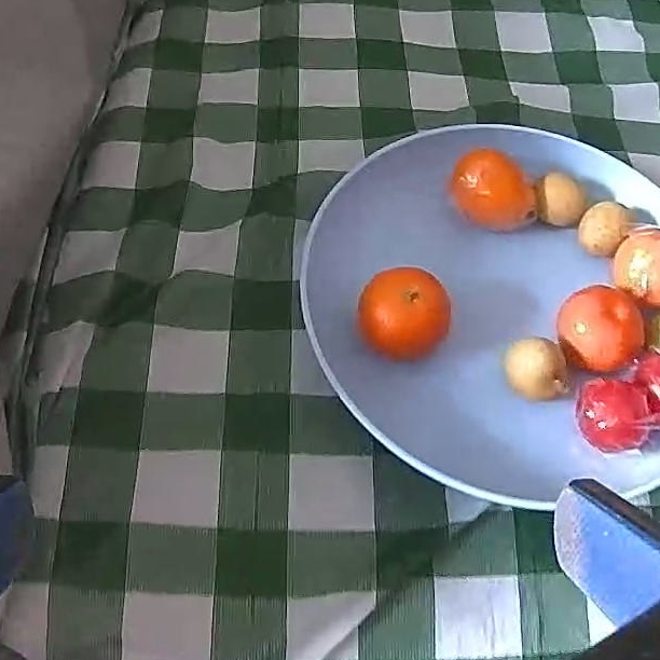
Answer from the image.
Q1. In the picture, is moving to the blue plate near [444, 411] from the centre a move towards or away from the left edge?
A1. Away from

Q2. If the blue plate near [444, 411] were slid straight up to the top edge of the photo, would it still be in the right half?
A2. Yes

